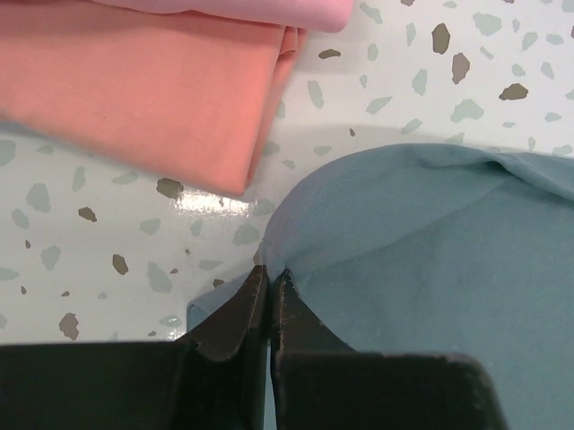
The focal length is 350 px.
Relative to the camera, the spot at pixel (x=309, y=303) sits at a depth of 21.5cm.
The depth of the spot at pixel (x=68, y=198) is 22.1cm.
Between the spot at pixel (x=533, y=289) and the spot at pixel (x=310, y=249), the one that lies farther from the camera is the spot at pixel (x=533, y=289).
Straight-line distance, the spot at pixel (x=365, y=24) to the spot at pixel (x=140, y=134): 16.0cm.
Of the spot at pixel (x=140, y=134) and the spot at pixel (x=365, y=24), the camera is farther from the spot at pixel (x=365, y=24).
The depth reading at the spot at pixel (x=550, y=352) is 22.4cm.
